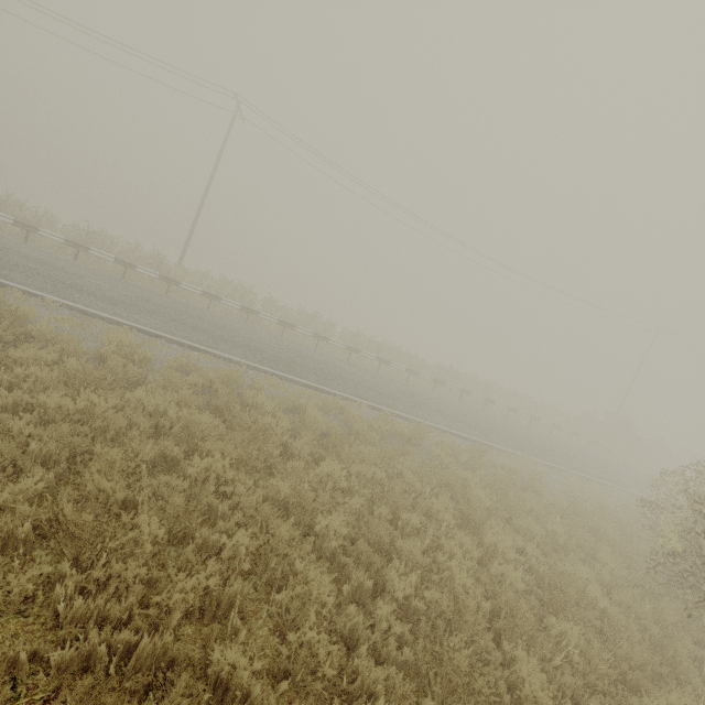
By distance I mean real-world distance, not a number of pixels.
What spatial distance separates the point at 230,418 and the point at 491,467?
350 inches

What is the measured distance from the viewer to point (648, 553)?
31.8 ft

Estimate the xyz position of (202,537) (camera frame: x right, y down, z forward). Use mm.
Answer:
(-1786, 2192, 4188)

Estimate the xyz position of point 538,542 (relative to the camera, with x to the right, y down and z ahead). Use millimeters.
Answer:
(4081, 4178, 7750)

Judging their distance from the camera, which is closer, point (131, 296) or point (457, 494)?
point (457, 494)

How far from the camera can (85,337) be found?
8.63 metres

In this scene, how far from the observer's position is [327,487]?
613 centimetres

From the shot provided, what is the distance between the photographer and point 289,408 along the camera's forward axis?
9445 mm

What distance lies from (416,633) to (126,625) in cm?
329

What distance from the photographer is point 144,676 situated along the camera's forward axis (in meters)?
2.69

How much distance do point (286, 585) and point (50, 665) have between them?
2180 millimetres

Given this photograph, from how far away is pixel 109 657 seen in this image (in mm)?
2904

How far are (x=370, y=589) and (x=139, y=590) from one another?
265cm

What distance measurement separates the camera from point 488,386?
2919 centimetres

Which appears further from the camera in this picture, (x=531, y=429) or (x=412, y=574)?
(x=531, y=429)

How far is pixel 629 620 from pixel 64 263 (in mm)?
19925

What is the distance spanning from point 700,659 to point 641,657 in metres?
2.58

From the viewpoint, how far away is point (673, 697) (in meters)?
4.31

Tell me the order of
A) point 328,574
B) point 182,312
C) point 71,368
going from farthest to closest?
point 182,312, point 71,368, point 328,574

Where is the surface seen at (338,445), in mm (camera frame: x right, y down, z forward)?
(-301, 2036, 7711)

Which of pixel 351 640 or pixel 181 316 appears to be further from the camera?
pixel 181 316

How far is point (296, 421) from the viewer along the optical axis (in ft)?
27.2

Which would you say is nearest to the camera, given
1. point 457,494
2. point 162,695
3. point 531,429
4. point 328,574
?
point 162,695
